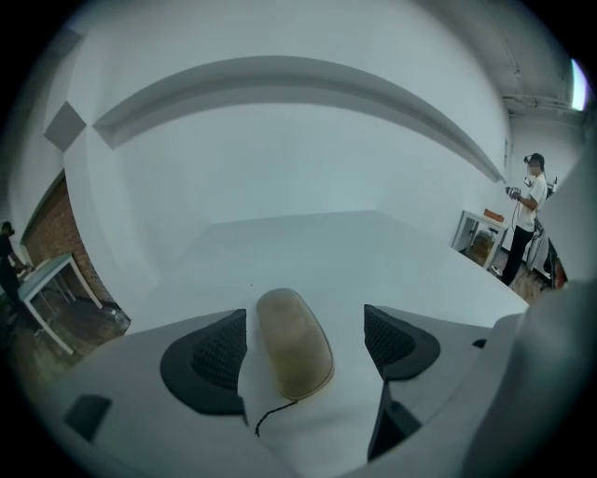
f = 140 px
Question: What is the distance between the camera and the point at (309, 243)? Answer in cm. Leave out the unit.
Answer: 47.9

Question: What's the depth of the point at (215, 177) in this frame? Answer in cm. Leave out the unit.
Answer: 58.6

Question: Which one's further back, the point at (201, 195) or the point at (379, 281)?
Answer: point at (201, 195)

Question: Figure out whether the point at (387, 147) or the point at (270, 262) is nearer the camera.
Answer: point at (270, 262)

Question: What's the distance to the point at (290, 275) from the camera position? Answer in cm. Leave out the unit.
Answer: 33.4

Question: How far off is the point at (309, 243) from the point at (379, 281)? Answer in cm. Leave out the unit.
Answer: 25.1

